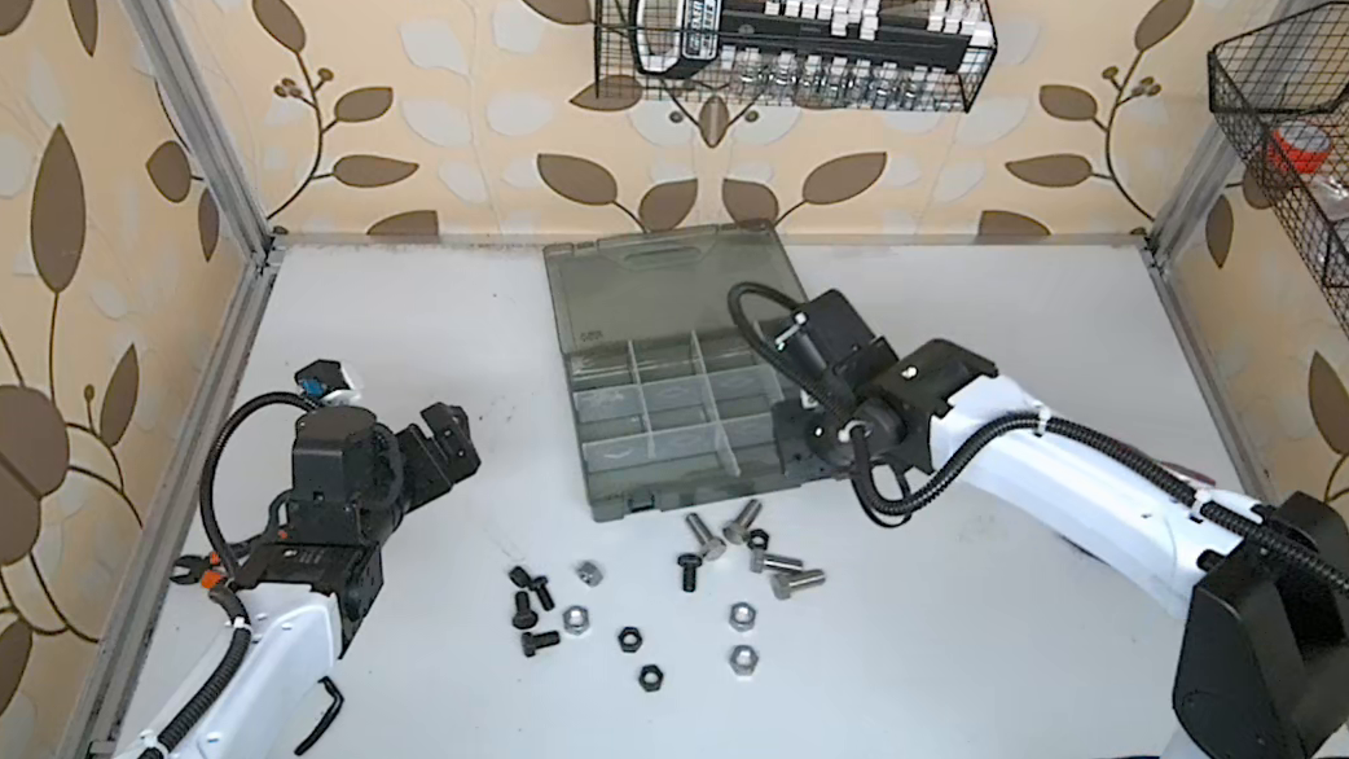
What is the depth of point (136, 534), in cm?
102.0
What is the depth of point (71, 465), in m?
0.902
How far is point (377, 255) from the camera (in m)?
1.223
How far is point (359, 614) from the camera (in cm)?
63.4
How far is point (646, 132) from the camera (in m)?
1.143
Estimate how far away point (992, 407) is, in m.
0.590
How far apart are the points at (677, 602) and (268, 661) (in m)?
0.458
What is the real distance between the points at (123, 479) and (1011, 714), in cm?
93.1
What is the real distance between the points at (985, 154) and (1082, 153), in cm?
11.5
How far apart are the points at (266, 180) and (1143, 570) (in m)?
1.073
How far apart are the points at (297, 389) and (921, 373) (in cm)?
47.6
